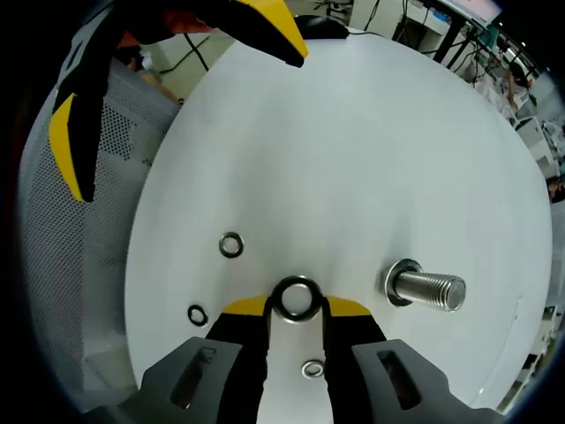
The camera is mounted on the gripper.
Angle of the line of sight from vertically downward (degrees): 13
